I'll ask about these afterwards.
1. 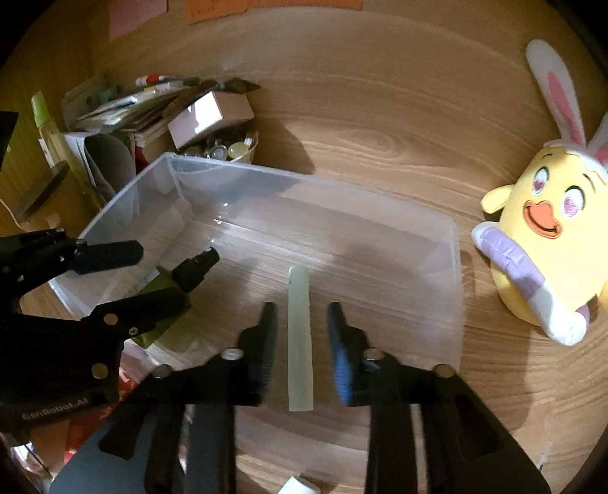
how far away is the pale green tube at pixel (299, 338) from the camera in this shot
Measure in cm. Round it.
15
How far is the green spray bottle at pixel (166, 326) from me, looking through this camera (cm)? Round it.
15
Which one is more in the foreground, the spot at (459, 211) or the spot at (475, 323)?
spot at (475, 323)
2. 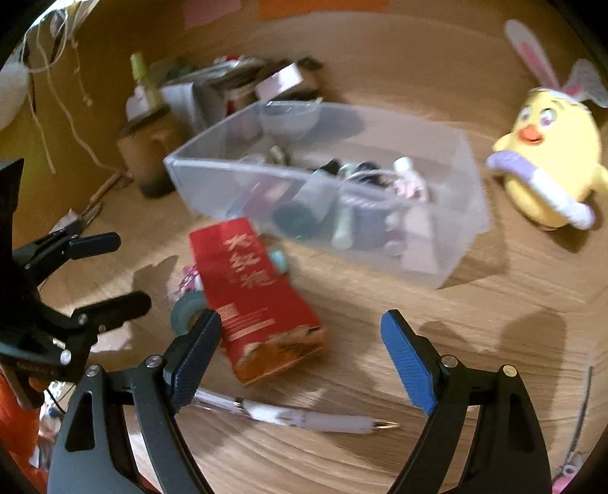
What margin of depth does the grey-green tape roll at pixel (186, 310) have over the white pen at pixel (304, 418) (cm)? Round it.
5
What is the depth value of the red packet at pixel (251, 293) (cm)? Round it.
14
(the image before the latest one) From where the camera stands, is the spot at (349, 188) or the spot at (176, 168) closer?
spot at (349, 188)
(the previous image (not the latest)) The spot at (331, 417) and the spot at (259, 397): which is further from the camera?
spot at (331, 417)
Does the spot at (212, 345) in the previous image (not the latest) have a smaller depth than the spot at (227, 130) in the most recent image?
Yes
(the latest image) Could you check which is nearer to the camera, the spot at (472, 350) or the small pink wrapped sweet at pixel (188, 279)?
spot at (472, 350)
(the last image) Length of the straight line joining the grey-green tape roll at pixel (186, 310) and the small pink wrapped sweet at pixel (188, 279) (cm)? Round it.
3
